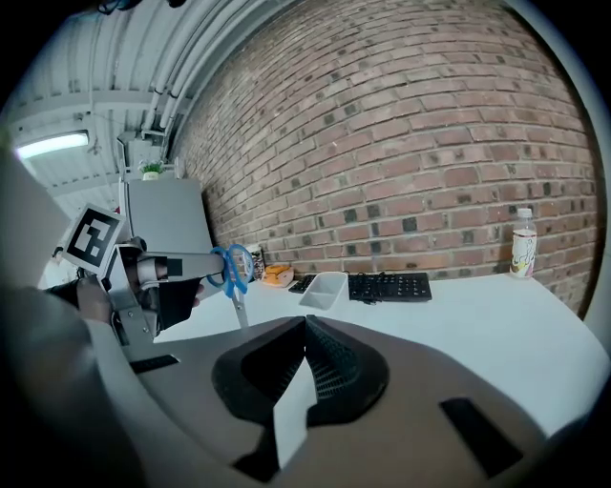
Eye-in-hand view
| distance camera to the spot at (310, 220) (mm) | 539 |
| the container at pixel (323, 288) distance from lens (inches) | 15.1 |
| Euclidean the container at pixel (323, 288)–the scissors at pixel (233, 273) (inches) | 10.1 |
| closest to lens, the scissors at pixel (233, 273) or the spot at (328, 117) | scissors at pixel (233, 273) |
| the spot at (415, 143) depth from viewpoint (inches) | 11.7 |
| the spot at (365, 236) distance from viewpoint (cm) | 44.8 |
